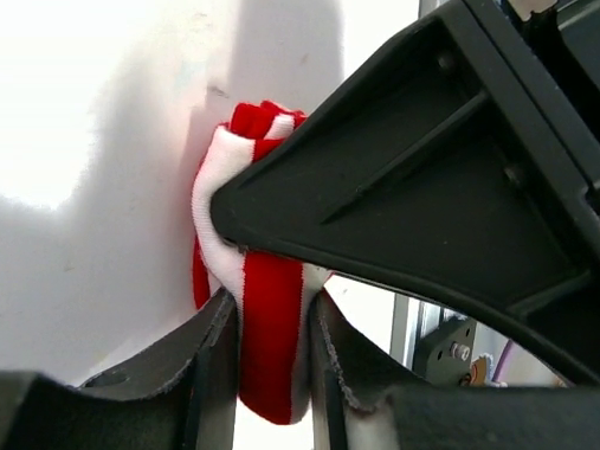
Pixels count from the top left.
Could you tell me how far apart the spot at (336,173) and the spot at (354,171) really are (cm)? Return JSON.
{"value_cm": 0.4}

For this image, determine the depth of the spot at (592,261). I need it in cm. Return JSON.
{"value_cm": 7.9}

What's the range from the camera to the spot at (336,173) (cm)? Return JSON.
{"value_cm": 11.1}

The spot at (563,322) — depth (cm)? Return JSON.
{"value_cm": 8.4}

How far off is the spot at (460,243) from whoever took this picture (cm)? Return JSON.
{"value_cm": 9.7}

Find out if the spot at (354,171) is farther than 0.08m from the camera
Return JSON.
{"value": true}

